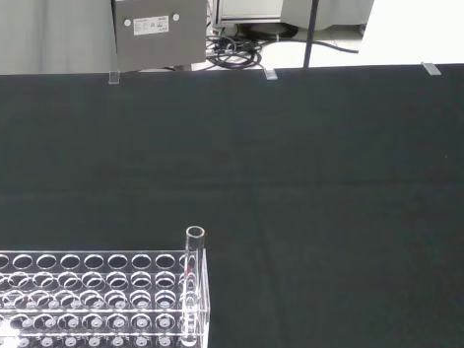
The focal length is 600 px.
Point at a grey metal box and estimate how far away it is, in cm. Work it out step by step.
Pixel: (161, 20)
Opposite edges: (115, 24), (205, 24)
Span in the image = 205 - 115 = 90 px
Actual span ~ 29.1 cm
Distance from the camera = focal length * actual span / span in the image = 600 * 29.1 / 90 = 194.0 cm
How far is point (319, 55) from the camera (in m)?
2.437
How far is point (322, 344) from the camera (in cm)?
60.9
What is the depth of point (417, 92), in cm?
98.8
